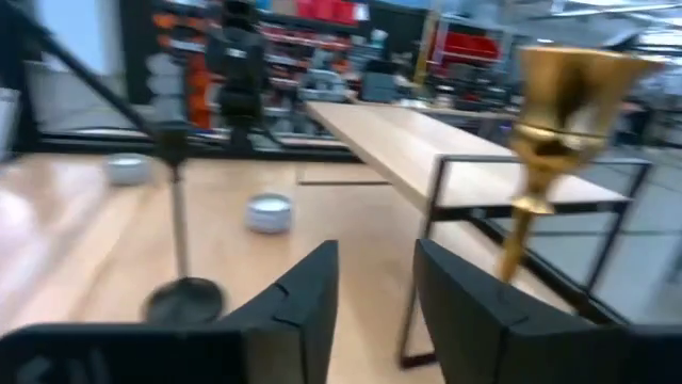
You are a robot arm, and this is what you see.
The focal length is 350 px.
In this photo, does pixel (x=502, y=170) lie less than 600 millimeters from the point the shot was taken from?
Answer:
Yes
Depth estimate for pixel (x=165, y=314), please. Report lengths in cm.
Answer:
29.5 centimeters from the camera.
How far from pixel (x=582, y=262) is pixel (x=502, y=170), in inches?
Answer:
roughly 95.1 inches
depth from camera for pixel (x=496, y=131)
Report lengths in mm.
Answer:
2865 millimeters or so.
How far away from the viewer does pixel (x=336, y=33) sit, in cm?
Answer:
Around 219.5 centimeters.
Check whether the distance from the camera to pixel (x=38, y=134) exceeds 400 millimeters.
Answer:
Yes
